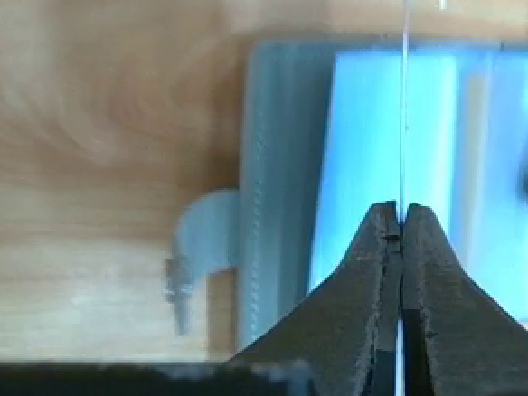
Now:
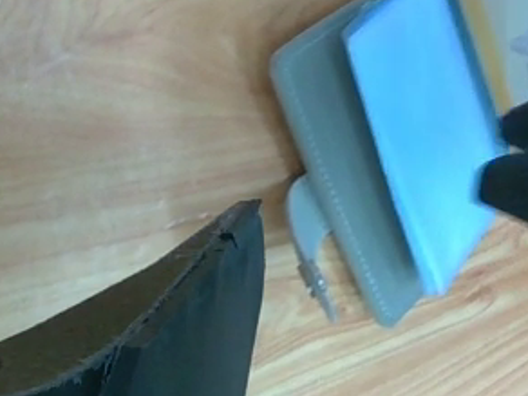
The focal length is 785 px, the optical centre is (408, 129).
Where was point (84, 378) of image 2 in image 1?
on the gripper
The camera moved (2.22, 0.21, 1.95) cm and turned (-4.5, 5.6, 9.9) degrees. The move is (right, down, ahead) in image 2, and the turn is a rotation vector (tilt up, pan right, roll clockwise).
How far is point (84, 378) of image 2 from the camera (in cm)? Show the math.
Same point in image 1: it moves with the camera, so can't triangulate
Depth by eye ≈ 6.9 cm
